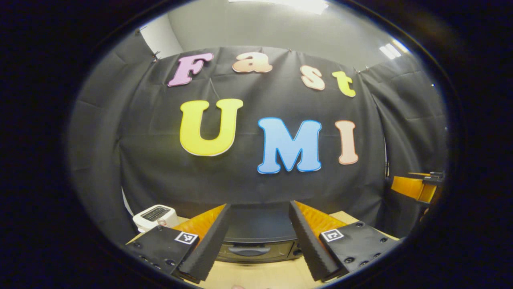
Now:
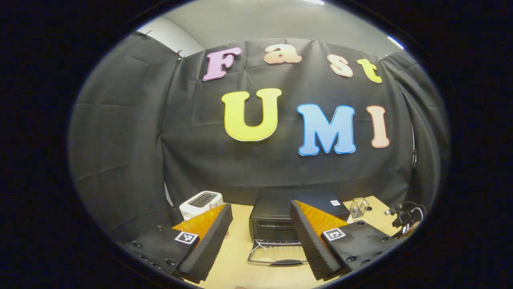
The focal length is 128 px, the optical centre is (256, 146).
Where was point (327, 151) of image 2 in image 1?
[289, 169]
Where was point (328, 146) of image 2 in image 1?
[290, 163]
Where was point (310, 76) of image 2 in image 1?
[277, 87]
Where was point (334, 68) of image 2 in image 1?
[306, 80]
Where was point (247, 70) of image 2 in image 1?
[213, 78]
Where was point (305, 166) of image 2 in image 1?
[264, 184]
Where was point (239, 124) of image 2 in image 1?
[195, 137]
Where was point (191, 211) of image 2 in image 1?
[144, 224]
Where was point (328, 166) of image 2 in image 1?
[290, 184]
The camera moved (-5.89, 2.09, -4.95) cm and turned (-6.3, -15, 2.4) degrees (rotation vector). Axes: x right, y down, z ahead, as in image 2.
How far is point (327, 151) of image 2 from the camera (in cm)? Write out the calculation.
Match in image 1: (289, 169)
Lens distortion: too large to triangulate
Depth ≈ 63.8 cm
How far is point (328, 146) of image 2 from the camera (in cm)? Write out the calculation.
Match in image 1: (290, 163)
Lens distortion: too large to triangulate
Depth ≈ 63.4 cm
